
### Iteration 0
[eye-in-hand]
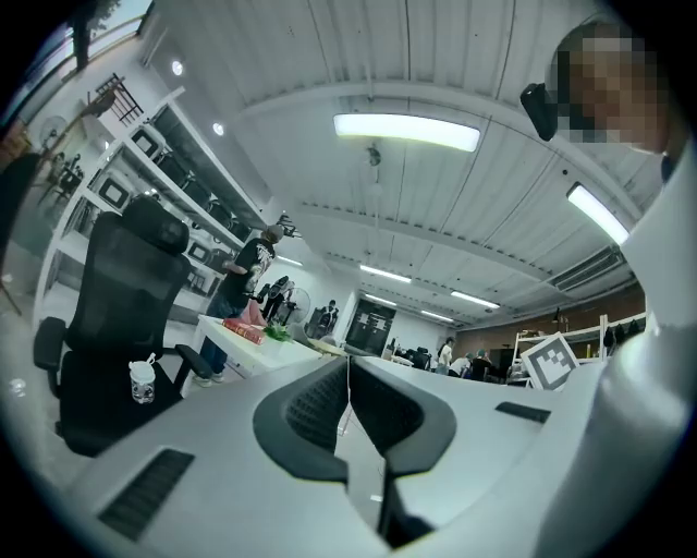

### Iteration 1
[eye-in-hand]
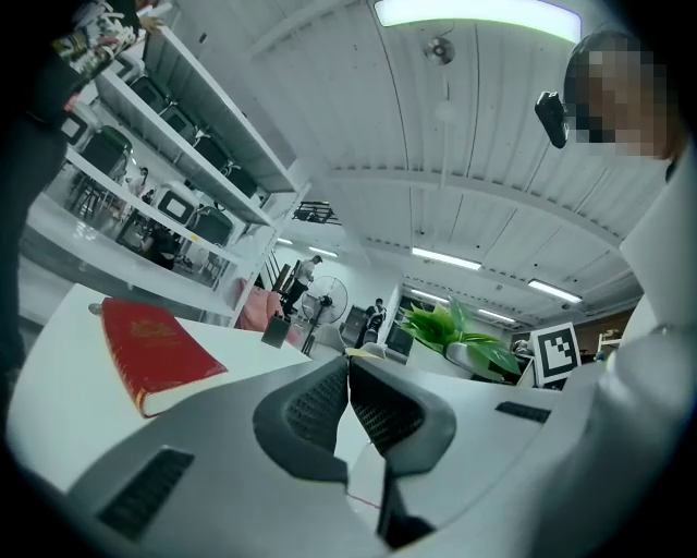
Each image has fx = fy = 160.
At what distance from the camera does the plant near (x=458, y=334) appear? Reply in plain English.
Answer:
Roughly 0.20 m from the viewpoint.
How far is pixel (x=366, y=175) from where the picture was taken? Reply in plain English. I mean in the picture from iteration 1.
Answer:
Estimated at 2.06 m.
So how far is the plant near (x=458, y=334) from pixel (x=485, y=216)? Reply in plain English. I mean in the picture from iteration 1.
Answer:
Somewhere around 2.64 m.
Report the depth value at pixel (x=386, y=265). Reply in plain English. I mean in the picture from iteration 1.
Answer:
4.79 m, roughly.
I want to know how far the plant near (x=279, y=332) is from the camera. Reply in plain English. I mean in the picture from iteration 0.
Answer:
0.82 m from the camera.
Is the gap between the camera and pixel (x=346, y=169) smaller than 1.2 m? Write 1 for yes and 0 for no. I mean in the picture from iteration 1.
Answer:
0
